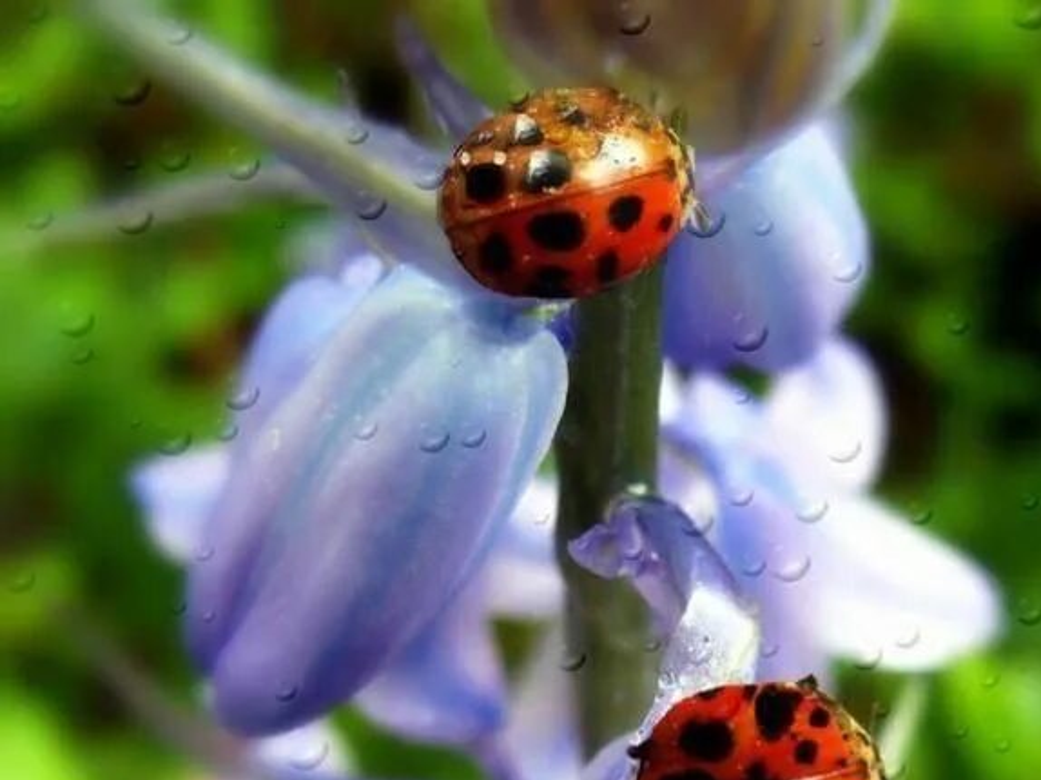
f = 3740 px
- Range to the red ladybug shell at 564,195 in cm? Roughly is fine.
- 9 cm from the camera.
- How far away does the green flower stem at 588,488 sit from the point where this was shot in cm? Roughly is fine.
- I'd say 10 cm.
- Quick one: depth of point 541,24 in cm? Roughly is fine.
- I'd say 9 cm.
- For this image, is point 637,75 less than 20 cm away from the camera? Return a boolean.
- True
- From the camera, how far is point 329,646 in cm? Roughly is fine.
- The camera is 9 cm from point 329,646.
- Find the distance between point 726,488 and the camera. Give it in cm. Roughly is fine.
- That's 10 cm.
